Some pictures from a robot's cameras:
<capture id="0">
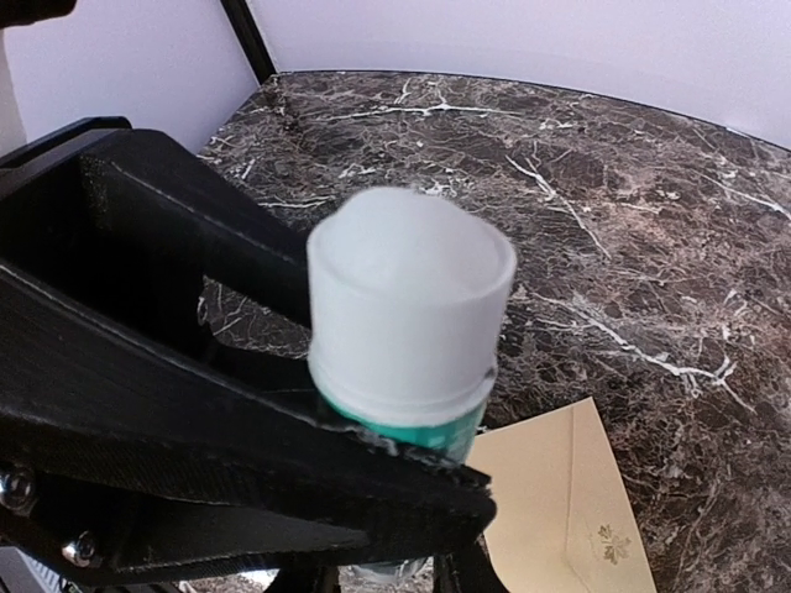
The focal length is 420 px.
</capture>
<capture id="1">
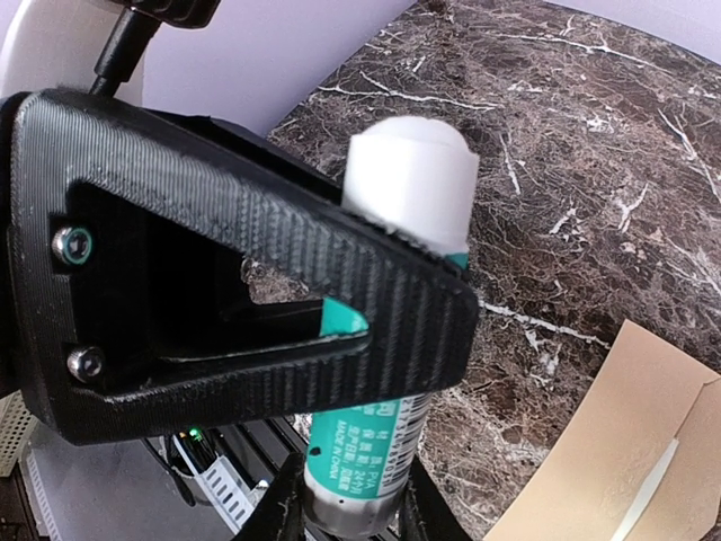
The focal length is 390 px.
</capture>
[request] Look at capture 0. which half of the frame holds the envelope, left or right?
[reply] right
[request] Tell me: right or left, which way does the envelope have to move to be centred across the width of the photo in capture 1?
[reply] left
